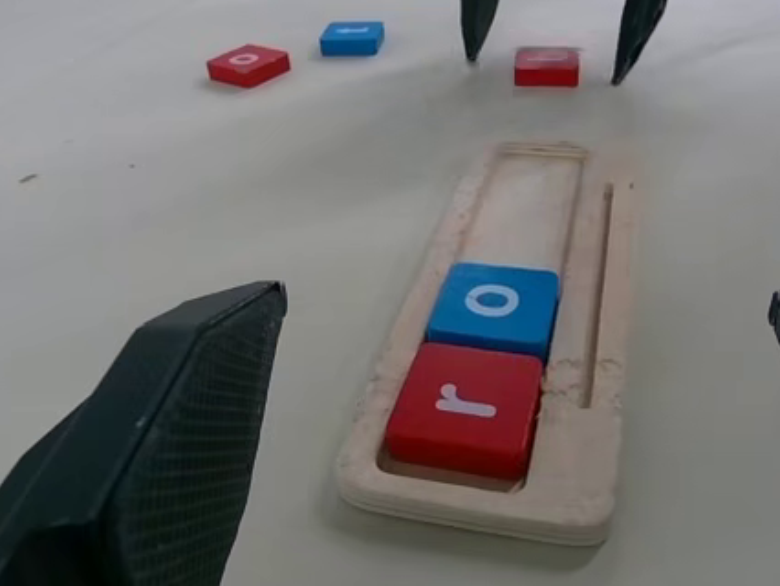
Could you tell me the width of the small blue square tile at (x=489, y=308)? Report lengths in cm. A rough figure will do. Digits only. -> 3
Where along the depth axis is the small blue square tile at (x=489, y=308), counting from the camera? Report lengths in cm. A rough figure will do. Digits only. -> 18
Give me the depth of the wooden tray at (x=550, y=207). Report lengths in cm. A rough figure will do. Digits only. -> 23
